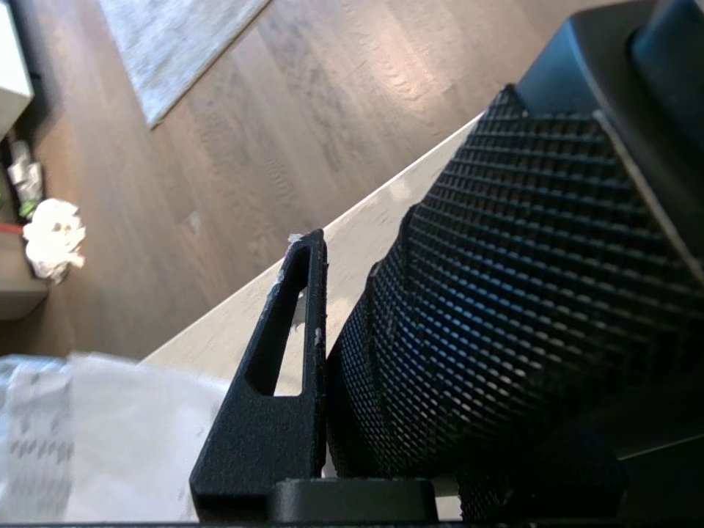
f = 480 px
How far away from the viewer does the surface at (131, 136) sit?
1.864 meters
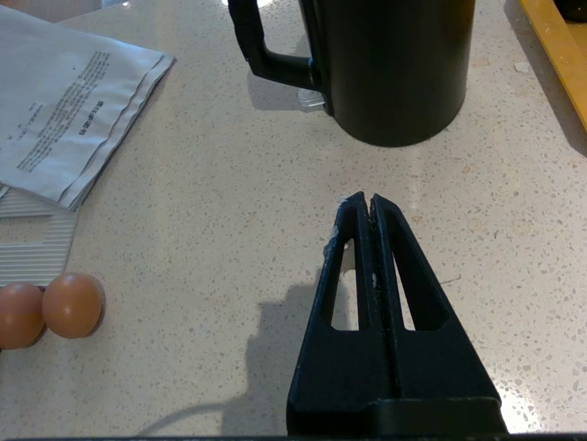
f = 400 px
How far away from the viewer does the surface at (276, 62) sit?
0.321 meters
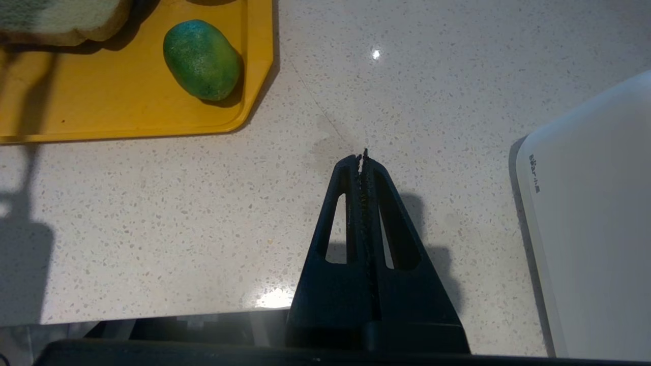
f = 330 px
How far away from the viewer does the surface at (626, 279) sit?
0.200 meters
